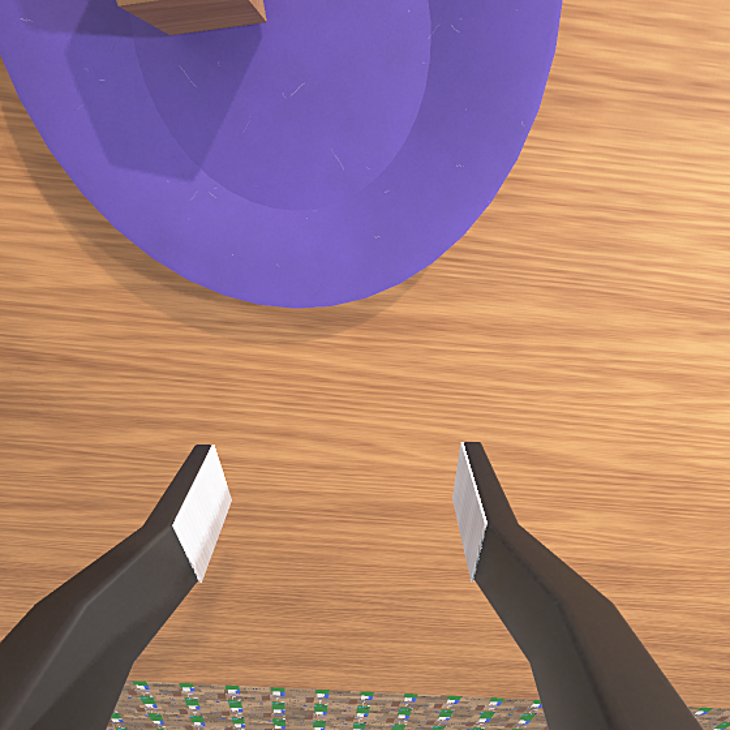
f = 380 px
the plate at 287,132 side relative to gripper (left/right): Left
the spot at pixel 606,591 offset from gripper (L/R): Right: 24 cm
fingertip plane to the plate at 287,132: 13 cm
